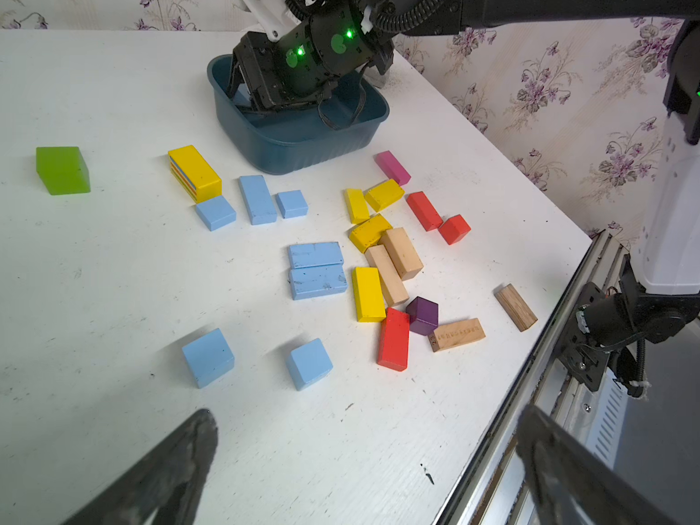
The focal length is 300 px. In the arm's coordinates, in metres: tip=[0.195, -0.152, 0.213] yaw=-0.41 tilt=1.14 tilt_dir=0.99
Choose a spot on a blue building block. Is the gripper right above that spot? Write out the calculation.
Blue building block: at (308, 362)
Spot straight below the gripper: (283, 465)
Gap right in the image ≈ 0.006 m
Gap up in the image ≈ 0.071 m
Image right, in the arm's axes = (cos(yaw), sin(yaw)) = (cos(-0.41), sin(-0.41)) = (0.917, -0.399)
Image up, in the arm's axes = (-sin(yaw), cos(yaw)) = (0.399, 0.917)
Move = gap right × image right + gap up × image up = 0.006 × (0.917, -0.399) + 0.071 × (0.399, 0.917) = (0.034, 0.063) m
Target = tip + move = (0.195, -0.152) + (0.034, 0.063) = (0.229, -0.089) m
Distance to move = √(0.034² + 0.063²) = 0.072 m
Lined up (within 0.02 m)? 0.072 ≥ 0.02, so no
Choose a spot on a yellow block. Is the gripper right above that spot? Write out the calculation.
Yellow block: at (197, 177)
Spot straight below the gripper: (283, 465)
Gap right in the image ≈ -0.135 m
Gap up in the image ≈ 0.240 m
Image right, in the arm's axes = (cos(yaw), sin(yaw)) = (cos(-0.41), sin(-0.41)) = (0.917, -0.399)
Image up, in the arm's axes = (-sin(yaw), cos(yaw)) = (0.399, 0.917)
Move = gap right × image right + gap up × image up = -0.135 × (0.917, -0.399) + 0.240 × (0.399, 0.917) = (-0.028, 0.274) m
Target = tip + move = (0.195, -0.152) + (-0.028, 0.274) = (0.167, 0.122) m
Distance to move = √((-0.028)² + 0.274²) = 0.275 m
Lined up (within 0.02 m)? 0.275 ≥ 0.02, so no
